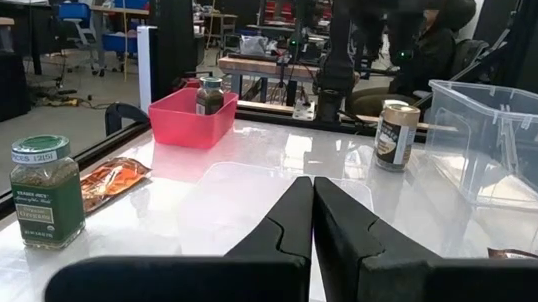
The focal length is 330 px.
Prompt: If the camera turned away from the orange packet at (x=113, y=178) by mistake, from which edge of the view would the orange packet at (x=113, y=178) leave, left or right?
Response: Left

Prompt: From the camera's view, which side of the gripper, right or left, is the same side the green-lidded jar is on?
Response: Left

Prompt: If the next step is grabbing the orange packet at (x=113, y=178), which way, left or right in the camera image, should the gripper head?
Response: Left

Prompt: To back off from the green-lidded jar, should the gripper head right or left in the camera's view?
Response: Right

